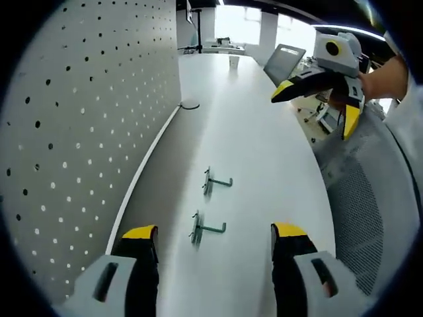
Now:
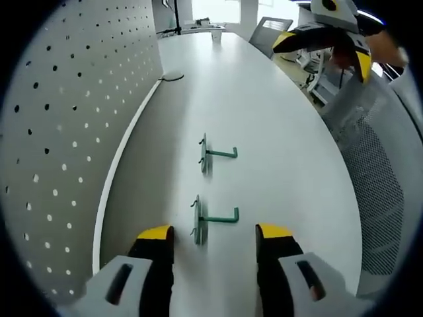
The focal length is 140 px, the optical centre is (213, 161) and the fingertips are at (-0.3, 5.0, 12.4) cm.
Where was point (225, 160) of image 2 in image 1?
[222, 188]
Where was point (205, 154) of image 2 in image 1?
[208, 181]
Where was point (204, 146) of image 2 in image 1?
[208, 175]
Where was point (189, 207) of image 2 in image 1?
[191, 217]
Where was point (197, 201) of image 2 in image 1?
[197, 214]
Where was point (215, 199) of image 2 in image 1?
[211, 214]
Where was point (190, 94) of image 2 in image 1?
[202, 126]
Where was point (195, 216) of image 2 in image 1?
[194, 224]
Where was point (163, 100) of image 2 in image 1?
[179, 130]
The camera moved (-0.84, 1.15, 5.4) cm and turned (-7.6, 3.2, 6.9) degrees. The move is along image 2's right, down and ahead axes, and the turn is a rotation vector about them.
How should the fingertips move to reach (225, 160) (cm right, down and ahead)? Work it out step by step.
Same point in image 1: (222, 188)
Lens distortion: small
Corrected for the turn = (222, 188) rotated by (7.6, -3.2, -6.9) degrees = (216, 168)
Parallax in x = 216 - 225 = -9 px, too small to triangulate
Depth by eye: about 16.3 cm
Right of the camera = (x - centre x) * depth / focal length = (225 - 213) * 16.3 / 140 = 1.4 cm
Down from the camera = (y - centre y) * depth / focal length = (160 - 161) * 16.3 / 140 = -0.1 cm
From the fingertips = (right, down, depth) - fingertips = (1.4, -0.1, 16.3) - (-0.3, 5.0, 12.4) = (1.7, -5.1, 3.9) cm
If I closed now, would that point be between the fingertips? no
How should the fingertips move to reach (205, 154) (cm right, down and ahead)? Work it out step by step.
Same point in image 1: (208, 181)
Lens distortion: small
Corrected for the turn = (208, 181) rotated by (7.6, -3.2, -6.9) degrees = (202, 163)
Parallax in y = 163 - 154 = 9 px, too small to triangulate
Depth by eye: about 15.4 cm
Right of the camera = (x - centre x) * depth / focal length = (205 - 213) * 15.4 / 140 = -0.9 cm
Down from the camera = (y - centre y) * depth / focal length = (154 - 161) * 15.4 / 140 = -0.8 cm
From the fingertips = (right, down, depth) - fingertips = (-0.9, -0.8, 15.4) - (-0.3, 5.0, 12.4) = (-0.6, -5.8, 3.0) cm
If I closed now, would that point be between the fingertips? no
